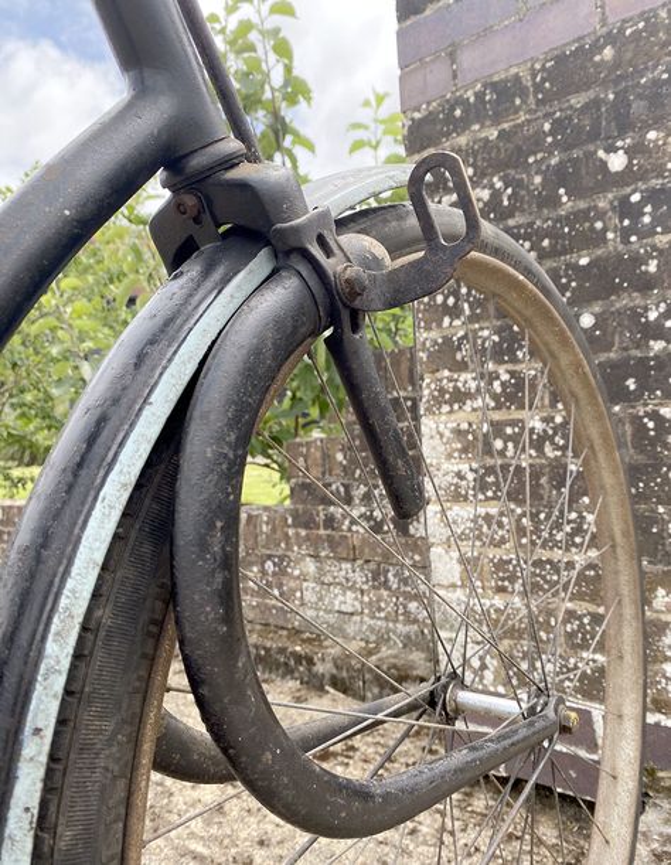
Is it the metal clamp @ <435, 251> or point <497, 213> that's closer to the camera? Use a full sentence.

Comparing the metal clamp @ <435, 251> with point <497, 213>, the nearer to the camera is the metal clamp @ <435, 251>.

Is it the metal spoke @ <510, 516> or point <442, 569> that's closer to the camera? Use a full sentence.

Comparing the metal spoke @ <510, 516> with point <442, 569>, the nearer to the camera is the metal spoke @ <510, 516>.

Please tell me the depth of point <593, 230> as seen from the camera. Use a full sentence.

Point <593, 230> lies at roughly 92.0 cm from the camera.

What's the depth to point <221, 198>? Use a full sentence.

The distance between the lens and point <221, 198> is 54.1 cm.

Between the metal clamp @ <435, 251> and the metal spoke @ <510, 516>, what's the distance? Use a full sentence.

Measured in 3D, the distance from the metal clamp @ <435, 251> to the metal spoke @ <510, 516> is 29.1 cm.

